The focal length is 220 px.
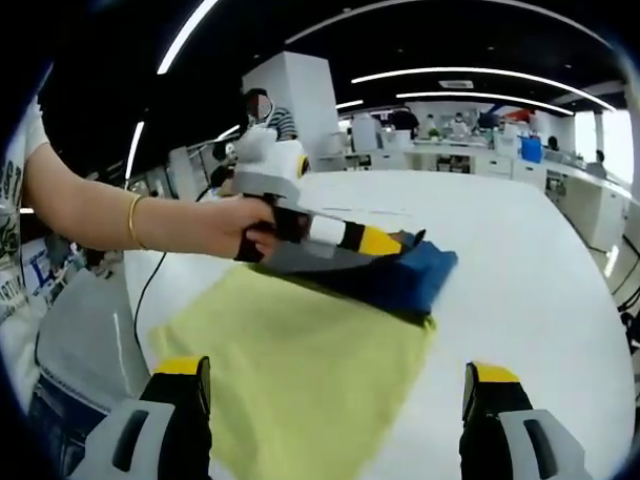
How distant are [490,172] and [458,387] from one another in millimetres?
2327

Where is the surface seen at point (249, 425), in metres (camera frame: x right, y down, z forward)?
(-0.064, 0.157, 0.134)

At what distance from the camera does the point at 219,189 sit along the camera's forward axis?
1419mm

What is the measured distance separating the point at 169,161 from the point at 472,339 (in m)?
6.241

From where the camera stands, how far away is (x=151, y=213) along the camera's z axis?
0.572 feet

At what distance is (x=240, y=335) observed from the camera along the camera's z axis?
23.9cm

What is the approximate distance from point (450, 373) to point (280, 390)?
5.96 inches

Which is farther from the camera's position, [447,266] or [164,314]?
[164,314]

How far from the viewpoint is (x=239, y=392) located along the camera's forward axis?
0.168m

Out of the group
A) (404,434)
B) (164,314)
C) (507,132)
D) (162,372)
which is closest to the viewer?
(162,372)

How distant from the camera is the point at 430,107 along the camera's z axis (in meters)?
4.663

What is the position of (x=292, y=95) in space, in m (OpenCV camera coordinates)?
(-0.428, -2.133, 2.750)

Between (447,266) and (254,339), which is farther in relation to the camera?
(447,266)

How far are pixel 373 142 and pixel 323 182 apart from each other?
1.747 metres

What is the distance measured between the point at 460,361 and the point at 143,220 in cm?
32.6

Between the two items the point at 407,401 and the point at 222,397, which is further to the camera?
the point at 222,397

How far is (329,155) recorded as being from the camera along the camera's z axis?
2860 millimetres

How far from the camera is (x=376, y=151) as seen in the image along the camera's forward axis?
2370mm

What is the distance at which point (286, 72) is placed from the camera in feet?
8.500

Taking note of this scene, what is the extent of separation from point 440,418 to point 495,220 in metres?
0.457

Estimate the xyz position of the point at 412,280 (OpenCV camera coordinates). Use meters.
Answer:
(0.117, 0.051, 0.263)

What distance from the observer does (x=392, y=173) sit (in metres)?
0.953

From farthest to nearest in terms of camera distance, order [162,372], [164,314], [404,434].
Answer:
1. [164,314]
2. [404,434]
3. [162,372]
